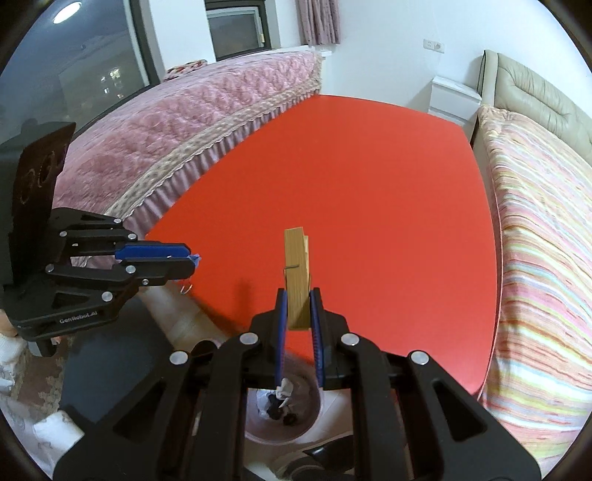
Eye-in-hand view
pink quilted bed visible: Yes
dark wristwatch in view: No
measured depth of the wooden clothespin: 4.9 in
d(the spot at pixel <329, 72>, the spot at pixel <445, 161>): 71.8 in
the spot at pixel <323, 147> distance from viewpoint: 17.0 in
